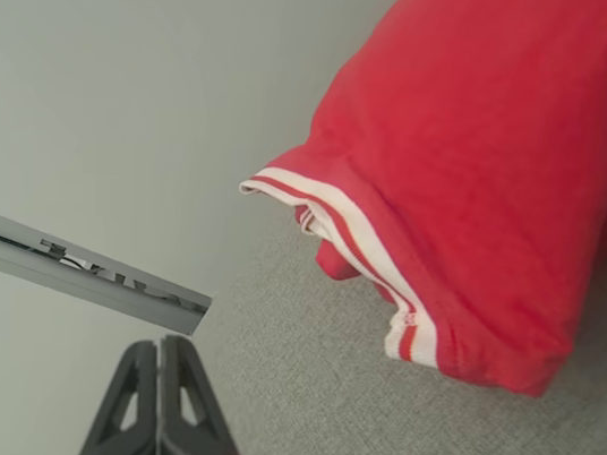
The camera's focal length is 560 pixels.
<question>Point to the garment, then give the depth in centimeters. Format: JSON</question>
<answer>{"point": [518, 116], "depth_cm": 17.0}</answer>
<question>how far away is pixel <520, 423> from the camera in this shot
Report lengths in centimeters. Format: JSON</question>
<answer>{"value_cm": 19.8}</answer>
